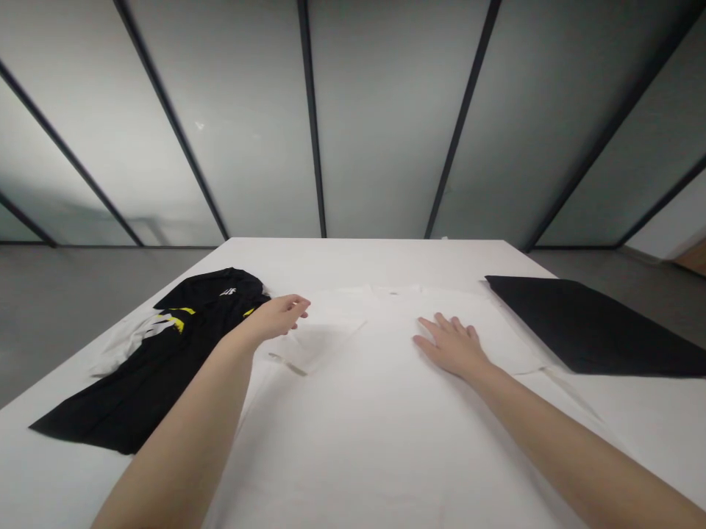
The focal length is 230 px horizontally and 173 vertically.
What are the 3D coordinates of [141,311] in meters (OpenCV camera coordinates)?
(-0.526, 0.156, 0.542)

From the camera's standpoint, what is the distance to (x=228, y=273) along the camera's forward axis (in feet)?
2.429

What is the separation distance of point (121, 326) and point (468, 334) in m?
0.783

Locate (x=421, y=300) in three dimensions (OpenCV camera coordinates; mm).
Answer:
(183, 130, 628)

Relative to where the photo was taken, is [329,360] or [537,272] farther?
[537,272]

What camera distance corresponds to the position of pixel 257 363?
0.437m

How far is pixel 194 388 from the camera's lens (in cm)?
28.3

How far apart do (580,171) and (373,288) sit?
245.0 centimetres

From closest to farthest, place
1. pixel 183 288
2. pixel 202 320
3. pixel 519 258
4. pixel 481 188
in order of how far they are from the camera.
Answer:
pixel 202 320 < pixel 183 288 < pixel 519 258 < pixel 481 188

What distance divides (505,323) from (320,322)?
1.449 ft

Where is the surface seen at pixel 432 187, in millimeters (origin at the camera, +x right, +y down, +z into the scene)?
(660, -859, 1969)

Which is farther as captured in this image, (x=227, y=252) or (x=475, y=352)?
(x=227, y=252)

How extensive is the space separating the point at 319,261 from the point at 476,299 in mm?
500

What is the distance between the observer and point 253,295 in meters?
0.577

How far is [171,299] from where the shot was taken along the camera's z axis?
596 millimetres

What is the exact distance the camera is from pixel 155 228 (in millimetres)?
2450

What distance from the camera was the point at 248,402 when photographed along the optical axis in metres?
0.369

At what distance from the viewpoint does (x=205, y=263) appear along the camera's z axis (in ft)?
2.666

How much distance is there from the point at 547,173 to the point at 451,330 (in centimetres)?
233.1

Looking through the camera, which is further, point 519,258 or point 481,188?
point 481,188

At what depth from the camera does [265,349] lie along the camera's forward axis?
468 mm

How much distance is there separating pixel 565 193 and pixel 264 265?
2691 mm

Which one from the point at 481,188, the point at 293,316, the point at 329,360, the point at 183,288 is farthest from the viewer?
the point at 481,188
